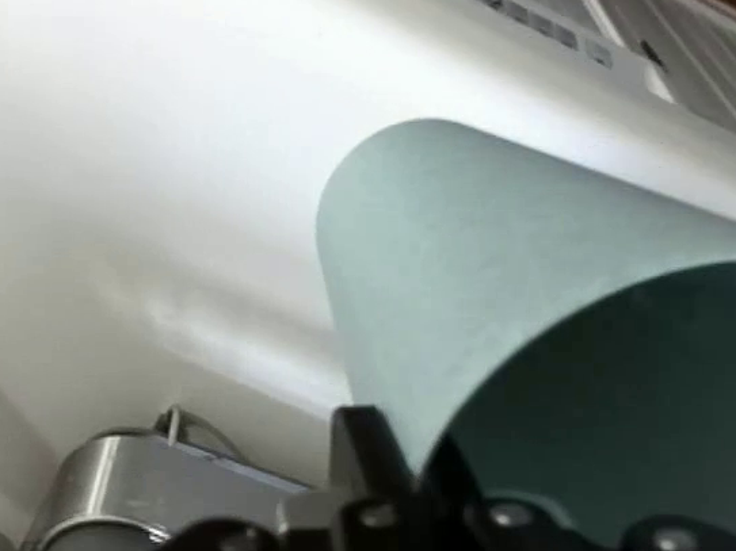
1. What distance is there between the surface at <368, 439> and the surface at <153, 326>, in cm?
44.3cm
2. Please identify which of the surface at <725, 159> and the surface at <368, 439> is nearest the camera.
the surface at <368, 439>
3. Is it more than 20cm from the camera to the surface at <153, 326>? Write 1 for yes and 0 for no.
1
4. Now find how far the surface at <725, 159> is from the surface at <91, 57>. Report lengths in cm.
32.8cm
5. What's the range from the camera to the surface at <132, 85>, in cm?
49.7cm
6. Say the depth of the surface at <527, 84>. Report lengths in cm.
51.6cm
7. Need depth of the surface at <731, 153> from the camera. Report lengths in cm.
55.9cm
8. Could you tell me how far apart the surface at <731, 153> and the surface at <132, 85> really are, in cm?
31.1cm
